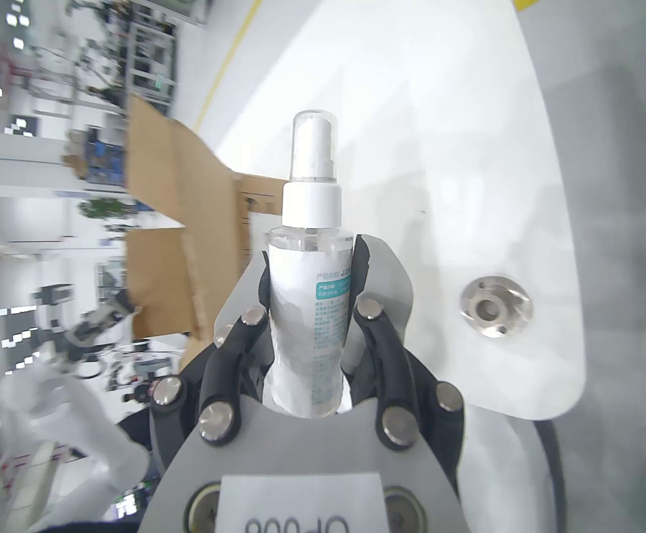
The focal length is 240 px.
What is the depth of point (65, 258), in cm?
477.6
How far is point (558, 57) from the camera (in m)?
0.161
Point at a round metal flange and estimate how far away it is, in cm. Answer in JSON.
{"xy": [494, 304], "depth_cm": 20.4}
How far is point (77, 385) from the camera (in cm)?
46.5
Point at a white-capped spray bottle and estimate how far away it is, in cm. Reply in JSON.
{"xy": [310, 250], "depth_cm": 9.3}
